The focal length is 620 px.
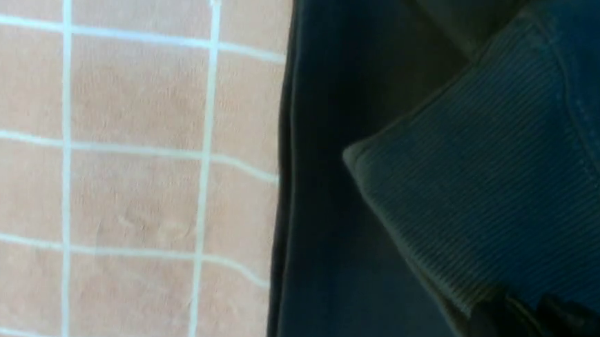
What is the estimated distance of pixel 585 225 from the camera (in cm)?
13.9

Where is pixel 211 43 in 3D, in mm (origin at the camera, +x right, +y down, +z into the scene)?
(-30, -42, 212)

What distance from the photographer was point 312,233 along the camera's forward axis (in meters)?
0.219

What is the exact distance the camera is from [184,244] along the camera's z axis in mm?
230

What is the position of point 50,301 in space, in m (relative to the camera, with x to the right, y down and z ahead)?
(-0.096, 0.051, 0.235)

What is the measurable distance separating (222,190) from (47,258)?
0.235 ft

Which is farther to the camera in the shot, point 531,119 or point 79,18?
point 79,18

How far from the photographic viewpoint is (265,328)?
23.6cm

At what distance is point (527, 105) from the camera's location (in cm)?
14.3

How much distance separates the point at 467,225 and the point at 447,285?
0.046 ft

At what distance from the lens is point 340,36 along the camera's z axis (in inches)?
7.89

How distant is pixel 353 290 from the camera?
0.221 m

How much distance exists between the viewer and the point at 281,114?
21.0 centimetres

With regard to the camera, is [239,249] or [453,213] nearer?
[453,213]

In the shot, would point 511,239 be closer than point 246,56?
Yes

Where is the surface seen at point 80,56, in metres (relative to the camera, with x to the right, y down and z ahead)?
(-0.075, -0.038, 0.213)

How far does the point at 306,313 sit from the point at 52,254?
0.318 ft

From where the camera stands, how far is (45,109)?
217 millimetres

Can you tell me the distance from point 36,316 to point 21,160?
0.204 feet

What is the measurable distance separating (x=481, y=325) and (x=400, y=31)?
0.115 m

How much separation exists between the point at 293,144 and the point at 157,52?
0.056 m
